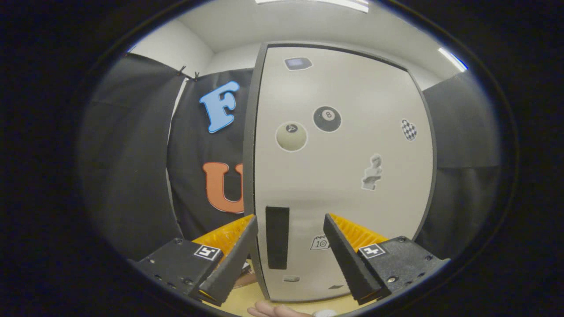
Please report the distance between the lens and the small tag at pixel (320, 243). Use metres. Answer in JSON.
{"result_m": 0.192}

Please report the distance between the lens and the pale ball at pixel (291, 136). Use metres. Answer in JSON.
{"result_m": 0.191}

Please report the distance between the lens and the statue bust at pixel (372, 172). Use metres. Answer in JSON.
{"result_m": 0.194}

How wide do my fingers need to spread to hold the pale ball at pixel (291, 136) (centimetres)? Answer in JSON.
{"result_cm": 4.2}

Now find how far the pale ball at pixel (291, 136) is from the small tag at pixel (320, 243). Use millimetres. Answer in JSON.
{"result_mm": 194}

